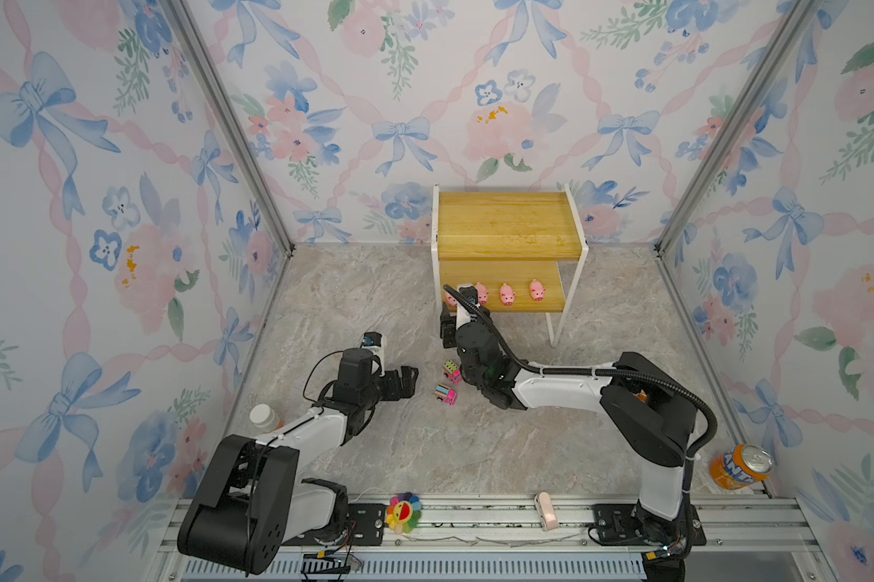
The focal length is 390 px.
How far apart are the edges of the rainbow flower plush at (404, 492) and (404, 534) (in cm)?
7.0
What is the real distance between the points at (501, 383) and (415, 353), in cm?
36.9
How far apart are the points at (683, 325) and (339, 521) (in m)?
0.95
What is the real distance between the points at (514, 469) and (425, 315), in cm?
43.6
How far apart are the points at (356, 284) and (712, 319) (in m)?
0.97
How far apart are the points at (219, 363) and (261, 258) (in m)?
0.33
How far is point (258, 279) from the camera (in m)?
1.10
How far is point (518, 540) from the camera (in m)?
0.74
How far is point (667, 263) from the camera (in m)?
1.24
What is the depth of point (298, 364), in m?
0.97
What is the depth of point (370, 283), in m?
1.14
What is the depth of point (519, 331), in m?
1.03
